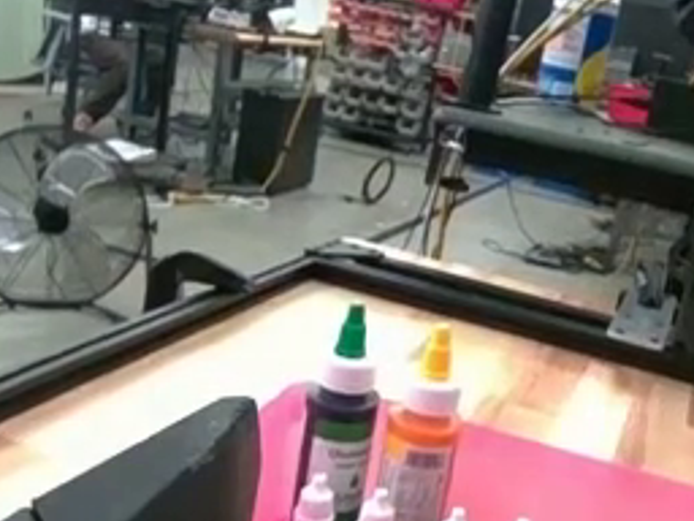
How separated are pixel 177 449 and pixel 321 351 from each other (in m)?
0.657

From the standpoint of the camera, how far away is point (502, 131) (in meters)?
1.097

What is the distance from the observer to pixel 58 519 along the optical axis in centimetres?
7.4

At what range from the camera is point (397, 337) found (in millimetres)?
842

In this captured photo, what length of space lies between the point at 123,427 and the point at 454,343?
0.371 metres

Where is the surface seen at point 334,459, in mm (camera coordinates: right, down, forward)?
(-5, 98, 433)

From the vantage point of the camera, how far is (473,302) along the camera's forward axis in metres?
0.935

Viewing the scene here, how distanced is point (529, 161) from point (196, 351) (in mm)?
542

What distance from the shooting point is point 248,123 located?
163.85 inches

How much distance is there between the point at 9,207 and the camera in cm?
268.1

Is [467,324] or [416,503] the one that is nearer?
[416,503]

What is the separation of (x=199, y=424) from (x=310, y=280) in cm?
82.4

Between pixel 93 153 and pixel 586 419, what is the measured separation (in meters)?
2.219

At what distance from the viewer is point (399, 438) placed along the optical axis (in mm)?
429

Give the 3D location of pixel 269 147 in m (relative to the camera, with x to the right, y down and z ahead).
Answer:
(-0.345, -0.524, 4.214)

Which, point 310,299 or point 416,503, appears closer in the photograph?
point 416,503

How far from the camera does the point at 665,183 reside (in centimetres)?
101.2

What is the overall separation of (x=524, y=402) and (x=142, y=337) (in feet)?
1.025

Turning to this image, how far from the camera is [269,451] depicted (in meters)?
0.462

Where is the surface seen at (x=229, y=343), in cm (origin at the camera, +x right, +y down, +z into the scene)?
(-9.3, 6.8, 72.8)
